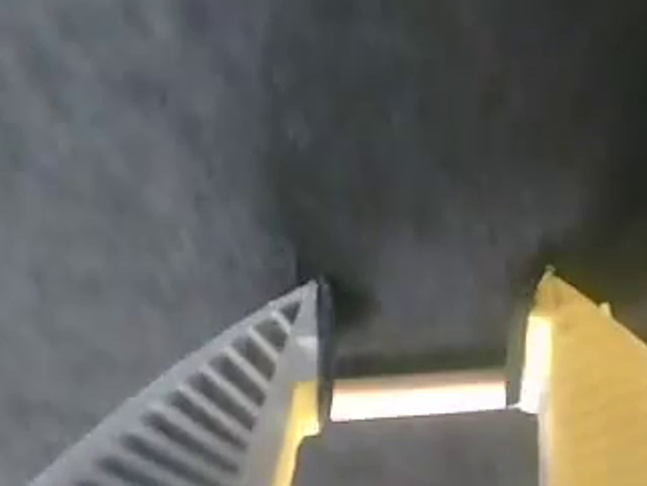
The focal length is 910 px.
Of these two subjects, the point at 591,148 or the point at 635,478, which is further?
the point at 591,148

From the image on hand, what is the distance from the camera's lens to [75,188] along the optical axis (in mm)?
119

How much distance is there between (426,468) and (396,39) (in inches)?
2.88

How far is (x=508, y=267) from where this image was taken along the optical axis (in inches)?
4.94

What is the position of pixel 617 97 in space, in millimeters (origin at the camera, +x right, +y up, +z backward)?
(36, 18, -107)

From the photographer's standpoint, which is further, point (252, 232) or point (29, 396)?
point (29, 396)

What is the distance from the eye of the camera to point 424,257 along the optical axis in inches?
4.91

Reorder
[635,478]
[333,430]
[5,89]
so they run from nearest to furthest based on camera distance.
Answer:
[635,478], [5,89], [333,430]

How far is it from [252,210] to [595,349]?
1.84 inches

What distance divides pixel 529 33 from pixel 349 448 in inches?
2.82

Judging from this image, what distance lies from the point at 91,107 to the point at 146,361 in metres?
0.043

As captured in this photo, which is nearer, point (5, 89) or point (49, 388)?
point (5, 89)

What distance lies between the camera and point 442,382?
137 millimetres

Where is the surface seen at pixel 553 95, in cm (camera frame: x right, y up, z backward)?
(2.8, 1.8, -10.8)

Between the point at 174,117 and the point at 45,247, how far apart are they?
0.090 ft

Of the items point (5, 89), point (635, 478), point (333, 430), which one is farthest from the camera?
point (333, 430)

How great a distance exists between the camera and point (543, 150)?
0.113 meters

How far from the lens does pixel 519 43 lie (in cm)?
10.3

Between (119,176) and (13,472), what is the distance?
0.063 metres

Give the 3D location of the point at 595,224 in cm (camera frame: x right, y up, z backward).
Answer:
(3.6, 0.2, -12.0)

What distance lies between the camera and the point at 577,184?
116 mm

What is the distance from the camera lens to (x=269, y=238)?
123mm

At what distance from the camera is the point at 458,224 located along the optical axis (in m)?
0.121
